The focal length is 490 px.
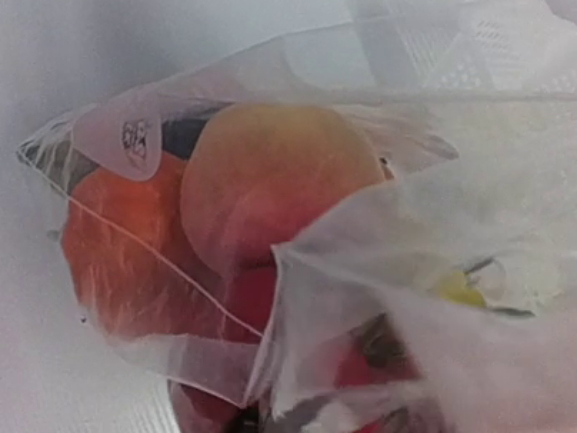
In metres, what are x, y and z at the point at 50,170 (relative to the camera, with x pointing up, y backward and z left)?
(0.026, -0.284, 0.152)

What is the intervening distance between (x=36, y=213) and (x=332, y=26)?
0.988ft

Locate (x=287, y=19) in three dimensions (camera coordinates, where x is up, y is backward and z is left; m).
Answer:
(0.173, -0.404, 0.002)

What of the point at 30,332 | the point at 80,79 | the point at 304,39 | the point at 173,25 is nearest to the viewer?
the point at 30,332

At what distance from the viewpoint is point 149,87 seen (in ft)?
1.059

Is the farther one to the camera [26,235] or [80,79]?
[80,79]

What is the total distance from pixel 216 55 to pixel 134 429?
10.80 inches

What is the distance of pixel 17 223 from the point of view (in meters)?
0.270

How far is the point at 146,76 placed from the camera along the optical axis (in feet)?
1.088

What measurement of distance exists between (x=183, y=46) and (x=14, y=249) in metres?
0.193

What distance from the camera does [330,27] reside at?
0.419 meters

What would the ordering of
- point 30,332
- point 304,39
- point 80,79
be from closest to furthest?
point 30,332
point 80,79
point 304,39

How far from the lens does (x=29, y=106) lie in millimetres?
287

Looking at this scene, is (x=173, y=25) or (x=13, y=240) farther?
(x=173, y=25)

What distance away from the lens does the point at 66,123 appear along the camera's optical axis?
293 millimetres

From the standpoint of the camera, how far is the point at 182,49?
1.146 feet

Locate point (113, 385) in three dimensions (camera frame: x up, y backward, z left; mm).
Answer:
(-104, -275, 108)

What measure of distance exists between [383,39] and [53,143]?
1.039 ft

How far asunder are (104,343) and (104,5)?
9.53 inches

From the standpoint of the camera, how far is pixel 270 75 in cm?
36.6

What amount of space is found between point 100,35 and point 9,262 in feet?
0.566

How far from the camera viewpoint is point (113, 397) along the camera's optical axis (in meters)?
0.273
